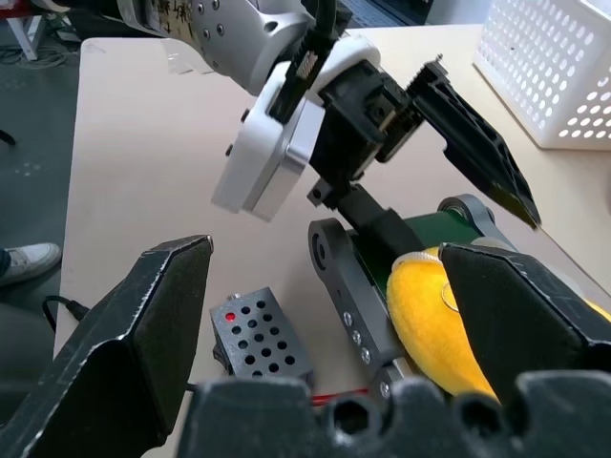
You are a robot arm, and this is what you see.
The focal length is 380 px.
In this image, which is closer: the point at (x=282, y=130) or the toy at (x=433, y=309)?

The point at (x=282, y=130).

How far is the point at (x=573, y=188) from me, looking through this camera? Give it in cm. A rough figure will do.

Approx. 39 centimetres.

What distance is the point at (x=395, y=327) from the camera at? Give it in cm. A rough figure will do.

Approx. 19 centimetres.

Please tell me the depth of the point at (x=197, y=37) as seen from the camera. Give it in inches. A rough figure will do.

Approx. 8 inches.

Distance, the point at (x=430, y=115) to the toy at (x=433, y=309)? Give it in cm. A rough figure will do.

Approx. 9 centimetres.

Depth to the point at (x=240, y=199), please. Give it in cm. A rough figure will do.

Approx. 15 centimetres.

